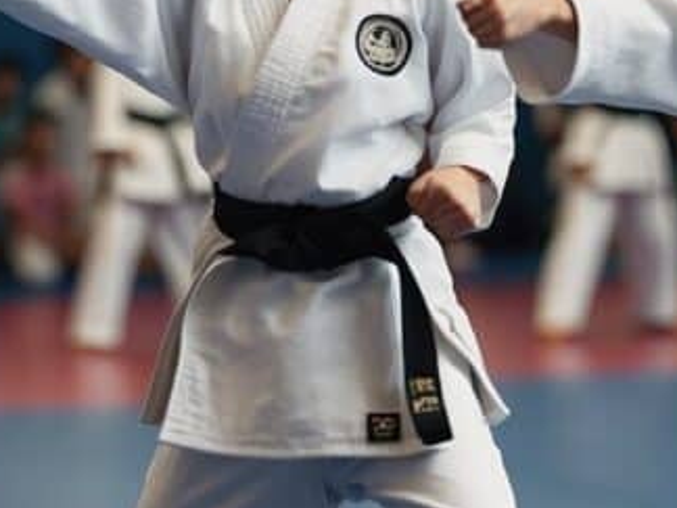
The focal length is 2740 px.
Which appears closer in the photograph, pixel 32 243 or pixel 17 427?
pixel 17 427

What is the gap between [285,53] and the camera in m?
3.40

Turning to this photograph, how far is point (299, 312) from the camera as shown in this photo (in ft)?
11.2

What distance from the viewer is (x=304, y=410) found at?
3376 mm

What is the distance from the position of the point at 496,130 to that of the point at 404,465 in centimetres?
44

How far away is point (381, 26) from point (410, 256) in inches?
11.6

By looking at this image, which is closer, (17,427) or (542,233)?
(17,427)

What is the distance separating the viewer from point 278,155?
11.2ft

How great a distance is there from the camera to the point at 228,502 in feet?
11.1

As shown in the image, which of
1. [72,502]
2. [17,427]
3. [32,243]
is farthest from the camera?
[32,243]

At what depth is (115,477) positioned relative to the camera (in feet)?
24.4

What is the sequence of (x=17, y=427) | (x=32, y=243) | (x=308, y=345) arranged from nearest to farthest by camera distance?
(x=308, y=345) < (x=17, y=427) < (x=32, y=243)

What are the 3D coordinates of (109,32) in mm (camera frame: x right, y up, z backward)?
(-284, 275, -3399)

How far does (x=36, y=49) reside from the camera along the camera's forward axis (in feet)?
52.5

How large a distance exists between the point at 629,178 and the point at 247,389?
762 centimetres

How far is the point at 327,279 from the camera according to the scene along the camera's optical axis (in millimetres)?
3447

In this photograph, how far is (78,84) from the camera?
49.3 ft

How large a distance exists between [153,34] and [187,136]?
713cm

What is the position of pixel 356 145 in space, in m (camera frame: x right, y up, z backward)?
(0.02, 0.14, -3.43)

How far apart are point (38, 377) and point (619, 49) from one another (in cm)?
687

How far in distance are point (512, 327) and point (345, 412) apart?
819 cm

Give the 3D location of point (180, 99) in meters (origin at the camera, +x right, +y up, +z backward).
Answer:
(-0.20, 0.20, -3.54)
